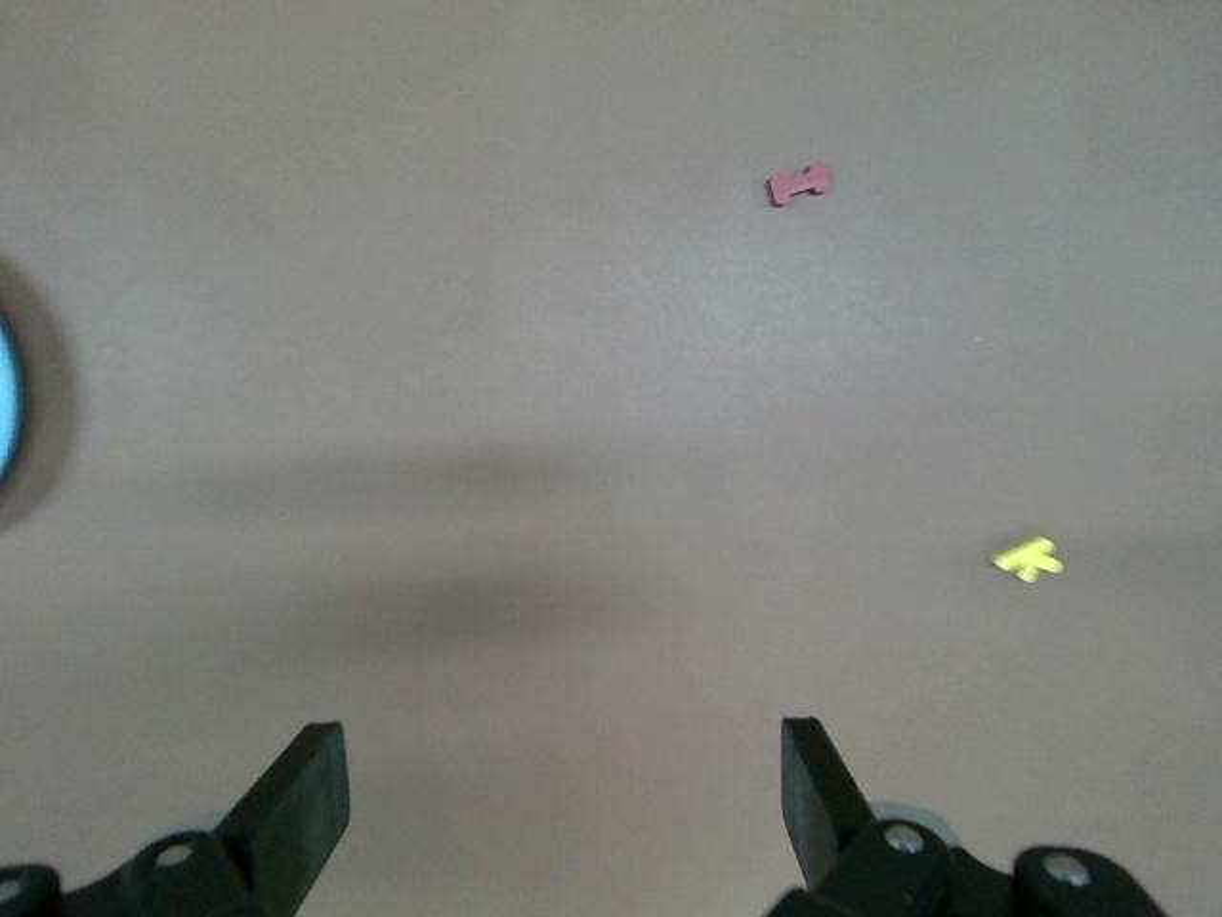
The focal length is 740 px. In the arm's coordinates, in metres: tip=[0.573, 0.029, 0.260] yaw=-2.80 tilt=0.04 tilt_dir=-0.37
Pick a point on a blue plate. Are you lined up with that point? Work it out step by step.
Blue plate: pixel (10, 371)
Going straight down, the gripper lands at: (606, 519)
Offset right in the image ≈ -0.343 m
Offset up in the image ≈ 0.091 m
Image right, in the arm's axes = (cos(yaw), sin(yaw)) = (cos(-2.80), sin(-2.80)) = (-0.942, -0.335)
Image up, in the arm's axes = (-sin(yaw), cos(yaw)) = (0.335, -0.942)
Move = offset right × image right + offset up × image up = -0.343 × (-0.942, -0.335) + 0.091 × (0.335, -0.942) = (0.354, 0.029) m
Target = tip + move = (0.573, 0.029) + (0.354, 0.029) = (0.927, 0.058) m
Distance to move = √(0.354² + 0.029²) = 0.355 m
Lined up (within 0.02 m)? 0.355 ≥ 0.02, so no
